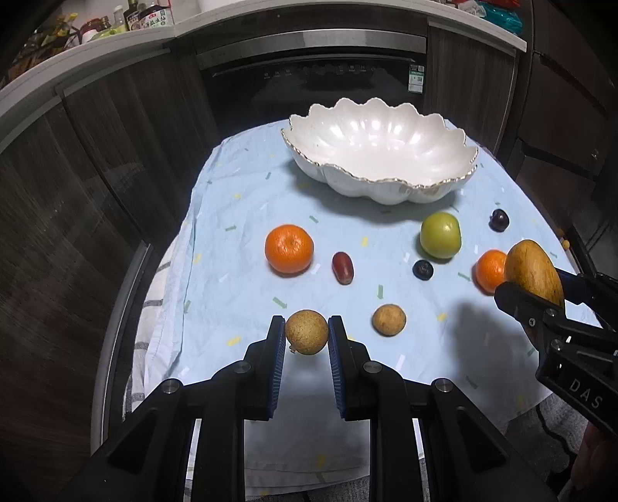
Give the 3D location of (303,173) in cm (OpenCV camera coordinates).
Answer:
(-0.4, -13.3, 33.5)

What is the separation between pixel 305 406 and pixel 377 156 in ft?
1.159

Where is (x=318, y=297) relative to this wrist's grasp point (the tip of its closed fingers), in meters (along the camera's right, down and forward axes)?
(0.011, -0.003, 0.087)

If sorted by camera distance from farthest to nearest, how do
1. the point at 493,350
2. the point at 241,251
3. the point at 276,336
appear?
the point at 241,251, the point at 493,350, the point at 276,336

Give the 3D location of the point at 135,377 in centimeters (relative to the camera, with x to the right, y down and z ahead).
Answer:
(-16.2, 10.8, 16.2)

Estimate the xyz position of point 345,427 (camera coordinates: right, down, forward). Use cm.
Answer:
(2.9, 12.4, 14.7)

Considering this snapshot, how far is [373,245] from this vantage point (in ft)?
0.812

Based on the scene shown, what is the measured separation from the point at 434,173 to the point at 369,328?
10.09 inches

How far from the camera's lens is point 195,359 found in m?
0.188

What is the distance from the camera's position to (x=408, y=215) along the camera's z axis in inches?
10.54

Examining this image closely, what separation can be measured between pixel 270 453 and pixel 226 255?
206mm

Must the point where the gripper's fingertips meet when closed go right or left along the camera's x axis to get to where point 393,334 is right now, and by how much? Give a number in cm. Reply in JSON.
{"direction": "right", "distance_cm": 7.2}

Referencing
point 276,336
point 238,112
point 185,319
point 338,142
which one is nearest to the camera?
point 276,336

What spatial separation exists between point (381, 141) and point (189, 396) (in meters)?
0.435

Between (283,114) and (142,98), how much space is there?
14.71 inches

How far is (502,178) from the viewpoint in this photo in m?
0.291

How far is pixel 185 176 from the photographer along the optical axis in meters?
0.505

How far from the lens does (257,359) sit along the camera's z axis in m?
0.083

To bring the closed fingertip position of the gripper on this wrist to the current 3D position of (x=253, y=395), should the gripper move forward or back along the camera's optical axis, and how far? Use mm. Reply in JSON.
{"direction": "back", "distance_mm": 65}

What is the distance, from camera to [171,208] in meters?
0.454

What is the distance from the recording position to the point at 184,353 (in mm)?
192

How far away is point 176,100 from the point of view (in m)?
0.413

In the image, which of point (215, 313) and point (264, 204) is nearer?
point (215, 313)

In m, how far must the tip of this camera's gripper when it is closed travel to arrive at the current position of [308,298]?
0.087

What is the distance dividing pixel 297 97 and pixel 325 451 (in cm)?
68.5

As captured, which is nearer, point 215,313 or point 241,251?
point 215,313

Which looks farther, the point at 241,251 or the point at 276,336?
the point at 241,251
